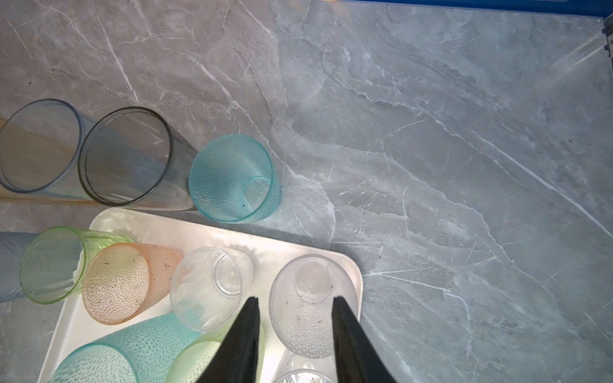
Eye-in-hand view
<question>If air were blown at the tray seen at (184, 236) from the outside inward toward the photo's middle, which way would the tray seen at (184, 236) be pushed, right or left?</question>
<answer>right</answer>
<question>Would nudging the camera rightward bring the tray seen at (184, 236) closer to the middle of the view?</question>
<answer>no</answer>
